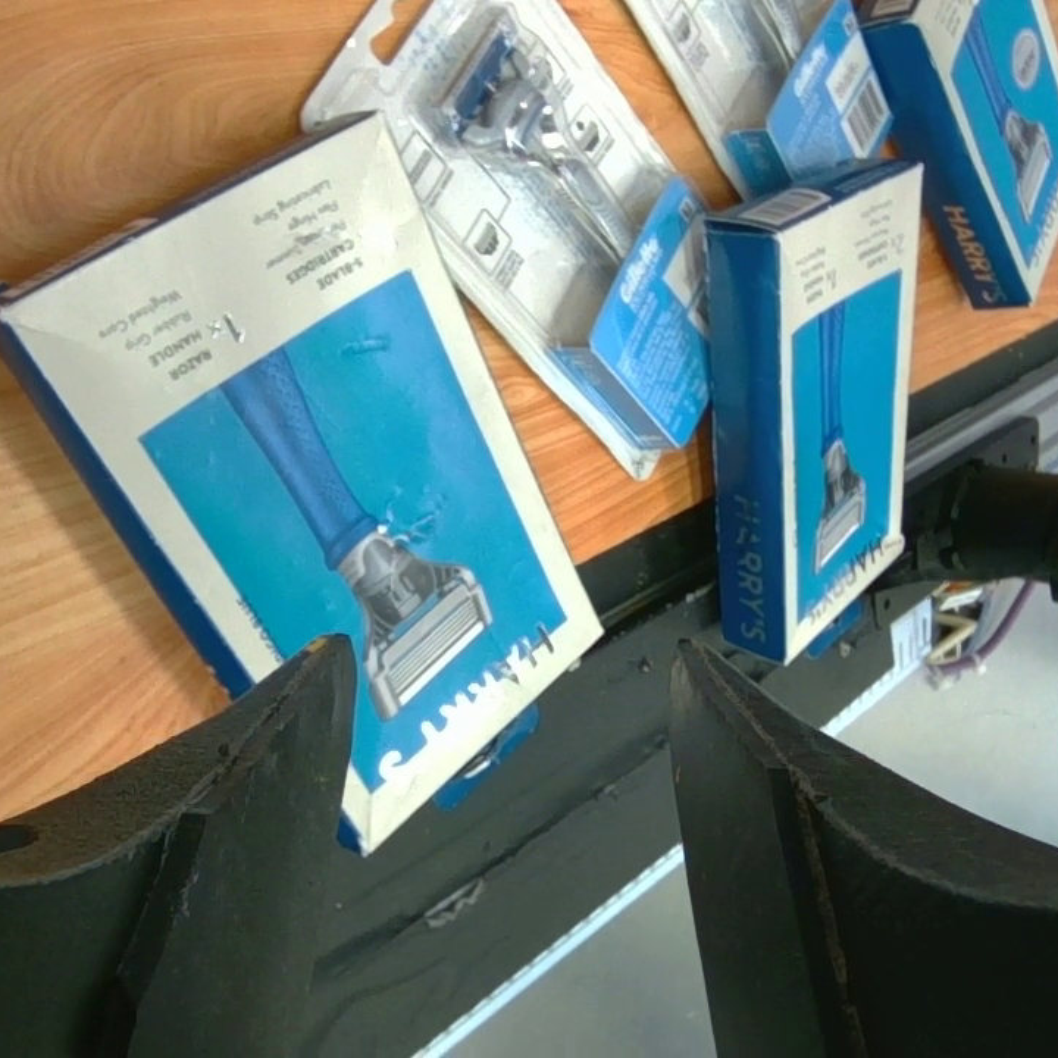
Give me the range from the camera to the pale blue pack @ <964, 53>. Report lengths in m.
Its depth is about 0.434 meters.
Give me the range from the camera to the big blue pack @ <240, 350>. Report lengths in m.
Its depth is about 0.244 meters.
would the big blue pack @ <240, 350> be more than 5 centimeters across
yes
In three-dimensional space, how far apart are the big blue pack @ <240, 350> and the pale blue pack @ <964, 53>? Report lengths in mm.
roughly 378 millimeters
